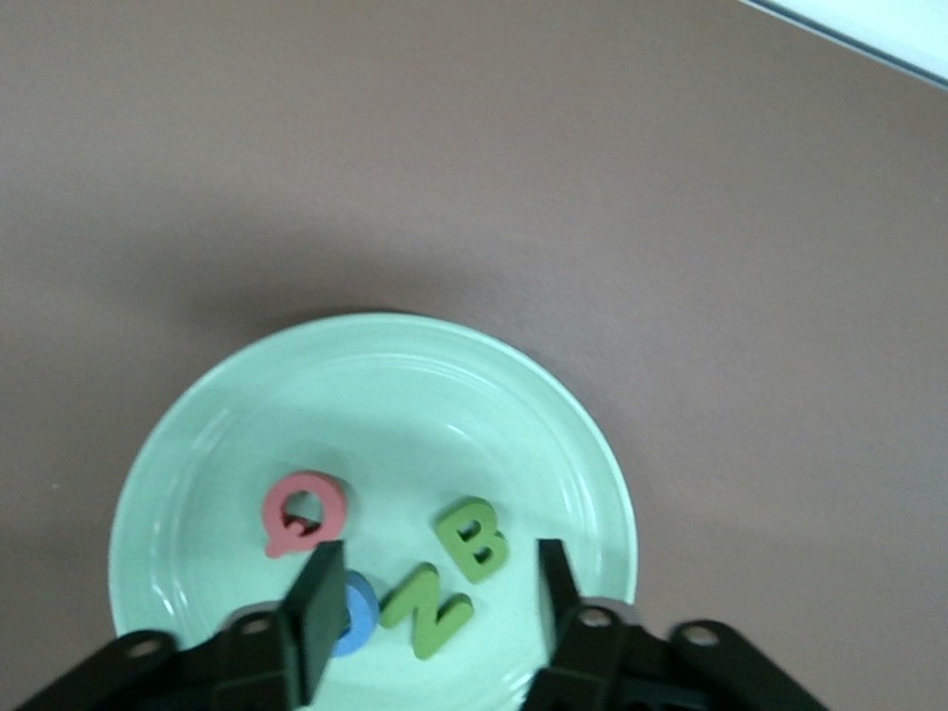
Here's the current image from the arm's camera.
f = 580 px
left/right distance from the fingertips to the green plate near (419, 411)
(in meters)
Left by 0.011 m.
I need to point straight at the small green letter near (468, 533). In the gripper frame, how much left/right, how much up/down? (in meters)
Right by 0.008 m / down by 0.021 m.
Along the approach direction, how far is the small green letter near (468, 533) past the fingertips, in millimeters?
Approx. 69 mm.
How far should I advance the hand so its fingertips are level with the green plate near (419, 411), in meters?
Approx. 0.068 m.
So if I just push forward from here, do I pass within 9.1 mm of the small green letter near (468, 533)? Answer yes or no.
No.
